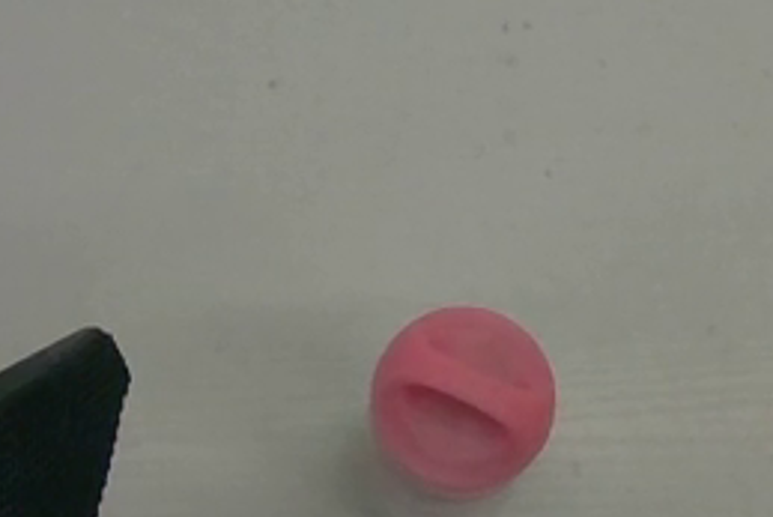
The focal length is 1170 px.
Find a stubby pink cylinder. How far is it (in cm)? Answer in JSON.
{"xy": [464, 407], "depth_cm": 25.1}
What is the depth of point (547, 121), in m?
0.42
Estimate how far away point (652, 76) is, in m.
0.43
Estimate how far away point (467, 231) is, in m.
0.40
